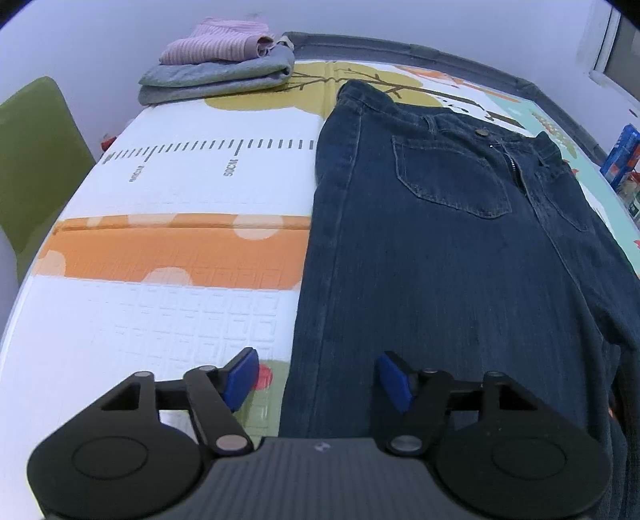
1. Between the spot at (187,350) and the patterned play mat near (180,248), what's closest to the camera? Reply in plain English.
Of the spot at (187,350) and the patterned play mat near (180,248), the shallower in depth is the spot at (187,350).
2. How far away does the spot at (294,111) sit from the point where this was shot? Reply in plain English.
Along the camera's viewing axis, the spot at (294,111) is 34.3 centimetres out.
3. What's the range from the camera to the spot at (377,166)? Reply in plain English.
The z-distance from the camera to the spot at (377,166) is 25.6 centimetres.
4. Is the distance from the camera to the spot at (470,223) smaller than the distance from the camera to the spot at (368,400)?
No
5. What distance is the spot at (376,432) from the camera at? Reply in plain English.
Measured from the camera, the spot at (376,432) is 14.2 centimetres away.
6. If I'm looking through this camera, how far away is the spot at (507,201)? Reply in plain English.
The camera sees the spot at (507,201) at a depth of 24.8 centimetres.
